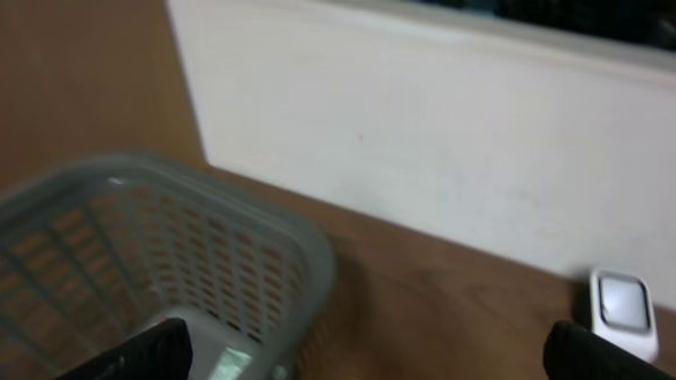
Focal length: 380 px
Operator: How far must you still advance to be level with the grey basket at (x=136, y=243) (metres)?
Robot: 0.309 metres.
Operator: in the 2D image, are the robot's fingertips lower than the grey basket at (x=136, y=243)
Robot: Yes.
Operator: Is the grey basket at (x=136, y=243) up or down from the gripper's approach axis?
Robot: Down.
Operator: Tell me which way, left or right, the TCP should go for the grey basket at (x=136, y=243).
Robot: Left.
